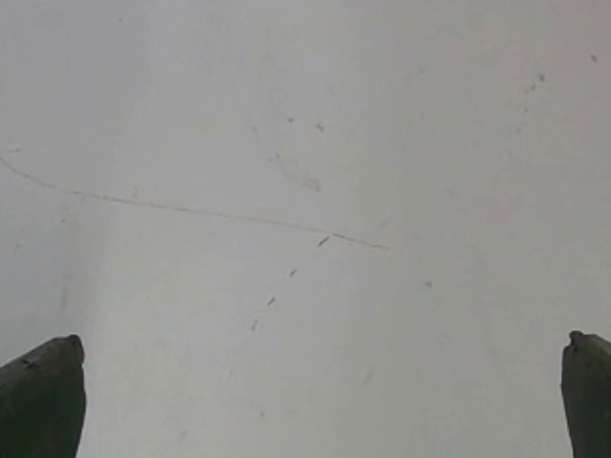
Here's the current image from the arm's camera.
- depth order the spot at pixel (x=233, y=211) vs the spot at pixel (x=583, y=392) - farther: spot at pixel (x=233, y=211)
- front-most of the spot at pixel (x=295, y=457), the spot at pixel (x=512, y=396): spot at pixel (x=295, y=457)
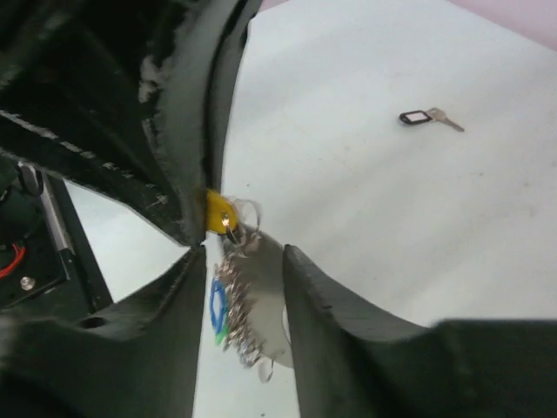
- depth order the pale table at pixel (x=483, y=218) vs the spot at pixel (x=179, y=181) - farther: pale table at pixel (x=483, y=218)
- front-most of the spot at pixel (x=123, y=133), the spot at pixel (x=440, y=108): spot at pixel (x=123, y=133)
